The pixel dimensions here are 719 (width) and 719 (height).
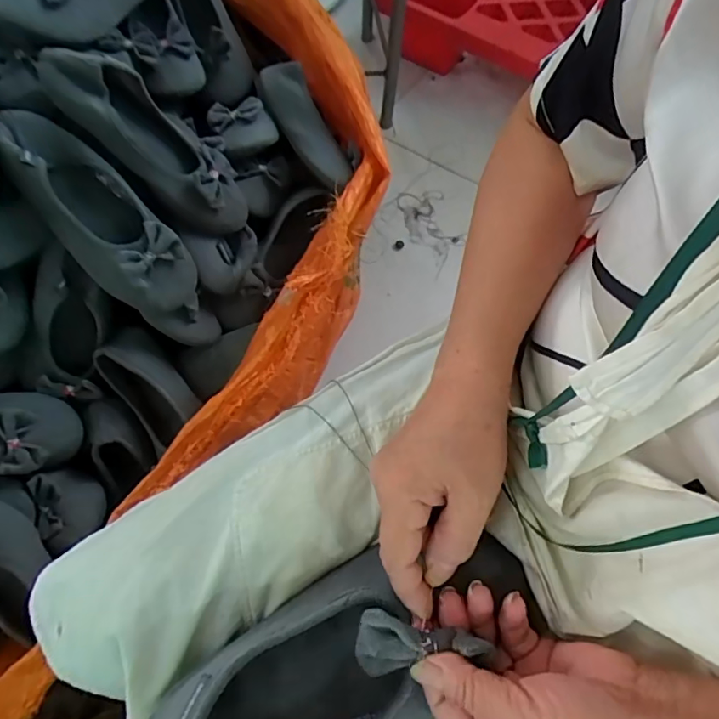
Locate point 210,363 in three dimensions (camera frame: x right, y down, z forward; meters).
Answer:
(-0.193, 0.005, 0.655)

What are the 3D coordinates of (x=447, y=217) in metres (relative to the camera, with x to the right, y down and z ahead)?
(0.181, -0.290, 1.042)

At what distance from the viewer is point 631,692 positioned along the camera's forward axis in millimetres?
242

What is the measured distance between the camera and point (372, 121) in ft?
2.125

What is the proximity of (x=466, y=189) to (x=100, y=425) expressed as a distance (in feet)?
2.745

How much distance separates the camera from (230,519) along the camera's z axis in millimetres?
328

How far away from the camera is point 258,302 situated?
2.167ft

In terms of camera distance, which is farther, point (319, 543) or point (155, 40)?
point (155, 40)

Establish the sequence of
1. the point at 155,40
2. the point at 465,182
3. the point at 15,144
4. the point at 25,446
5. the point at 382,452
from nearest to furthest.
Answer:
the point at 382,452, the point at 15,144, the point at 25,446, the point at 155,40, the point at 465,182

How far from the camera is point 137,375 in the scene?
597mm

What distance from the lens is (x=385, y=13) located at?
1294 millimetres

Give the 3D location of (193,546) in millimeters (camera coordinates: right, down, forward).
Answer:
(-105, 118, 321)

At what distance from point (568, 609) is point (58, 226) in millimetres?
579

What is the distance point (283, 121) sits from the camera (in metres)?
0.712

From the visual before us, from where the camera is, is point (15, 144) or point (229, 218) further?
point (229, 218)

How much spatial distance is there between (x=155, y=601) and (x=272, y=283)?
43.9 centimetres

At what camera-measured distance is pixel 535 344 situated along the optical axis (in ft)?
1.035

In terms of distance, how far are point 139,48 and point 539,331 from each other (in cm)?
64.7

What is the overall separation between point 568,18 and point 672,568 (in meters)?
1.350

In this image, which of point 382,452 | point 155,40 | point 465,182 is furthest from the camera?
point 465,182

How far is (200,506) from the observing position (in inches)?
13.30

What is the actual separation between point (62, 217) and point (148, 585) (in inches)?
15.91
